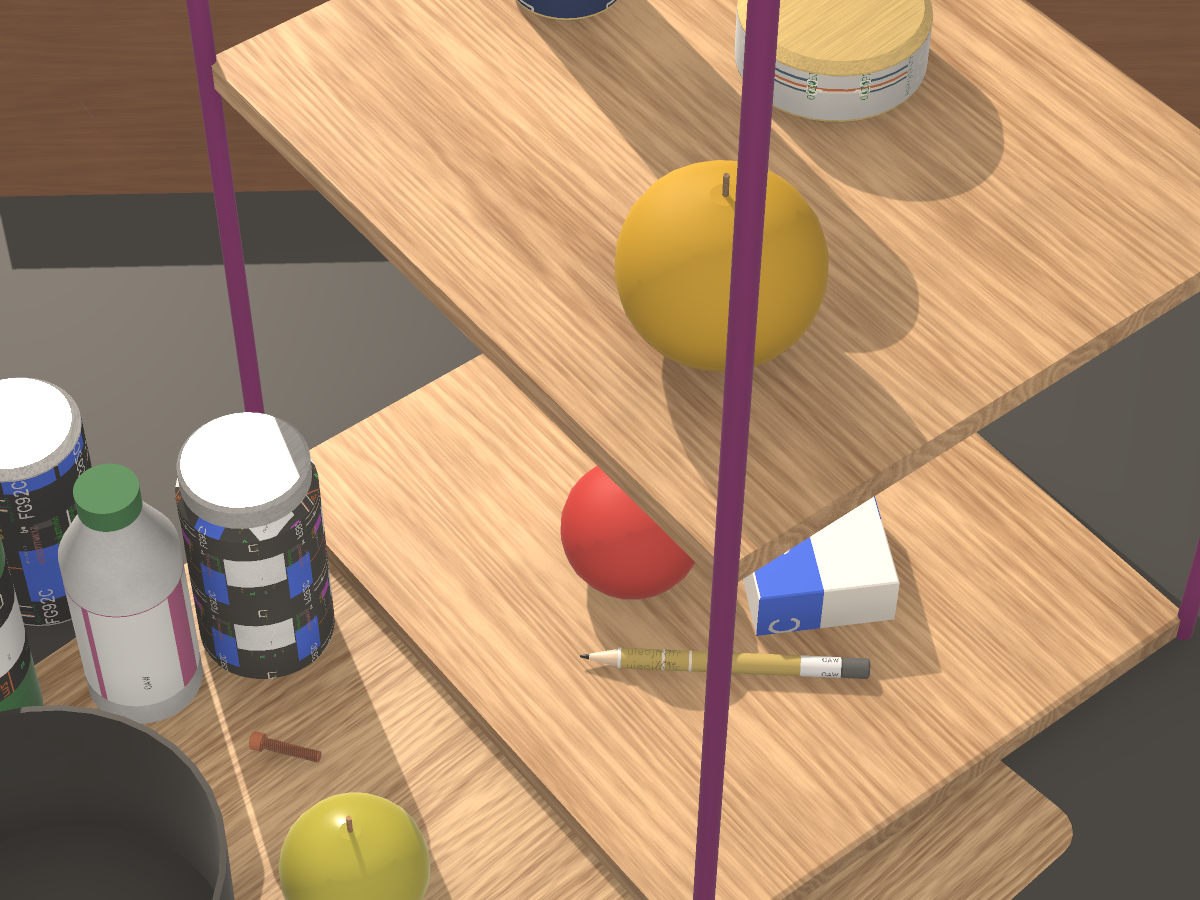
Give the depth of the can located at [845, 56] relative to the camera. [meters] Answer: 1.14m
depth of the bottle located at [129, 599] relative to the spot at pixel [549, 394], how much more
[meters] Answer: 0.18m
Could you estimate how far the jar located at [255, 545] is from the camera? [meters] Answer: 1.25m
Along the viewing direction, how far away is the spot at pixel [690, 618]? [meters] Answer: 1.34m
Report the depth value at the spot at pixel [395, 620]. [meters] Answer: 1.34m
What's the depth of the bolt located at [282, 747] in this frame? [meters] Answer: 1.30m
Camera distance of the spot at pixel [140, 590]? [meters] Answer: 1.24m
